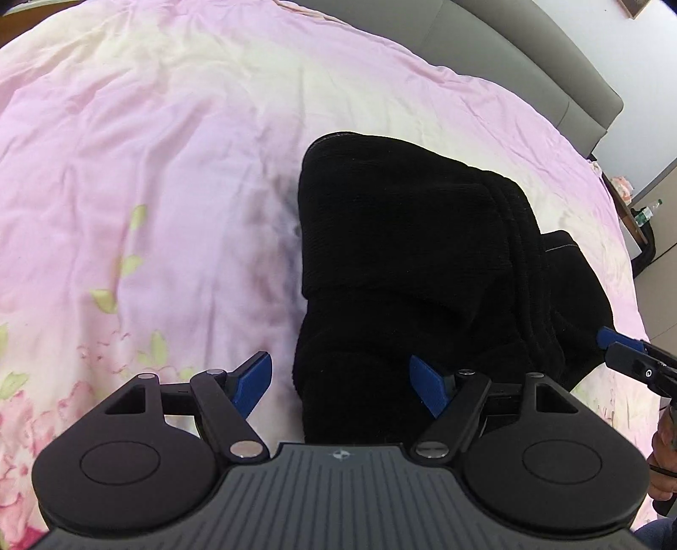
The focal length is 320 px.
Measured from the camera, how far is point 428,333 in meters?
0.148

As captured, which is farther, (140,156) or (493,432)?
(140,156)

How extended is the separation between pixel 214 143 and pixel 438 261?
8.03 inches

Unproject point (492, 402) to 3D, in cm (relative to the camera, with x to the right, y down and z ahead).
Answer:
(4.7, 3.7, 8.6)

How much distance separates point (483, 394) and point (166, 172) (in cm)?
23.8

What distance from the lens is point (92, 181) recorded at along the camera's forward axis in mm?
165

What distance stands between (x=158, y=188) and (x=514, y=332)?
25.8 centimetres

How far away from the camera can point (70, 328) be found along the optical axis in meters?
0.123

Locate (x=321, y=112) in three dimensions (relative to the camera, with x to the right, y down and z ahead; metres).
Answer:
(-0.022, -0.196, 0.325)

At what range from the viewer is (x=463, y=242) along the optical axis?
0.527ft

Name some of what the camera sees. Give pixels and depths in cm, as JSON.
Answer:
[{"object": "pink floral bed cover", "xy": [148, 190], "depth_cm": 18.7}]

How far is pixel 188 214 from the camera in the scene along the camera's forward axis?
196 millimetres

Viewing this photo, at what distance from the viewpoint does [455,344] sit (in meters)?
0.156

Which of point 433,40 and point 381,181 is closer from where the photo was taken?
point 381,181

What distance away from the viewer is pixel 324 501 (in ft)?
0.156

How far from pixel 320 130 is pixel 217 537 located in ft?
1.103

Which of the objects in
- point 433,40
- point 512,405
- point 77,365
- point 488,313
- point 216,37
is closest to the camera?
point 512,405

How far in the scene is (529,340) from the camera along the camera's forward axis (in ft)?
0.580
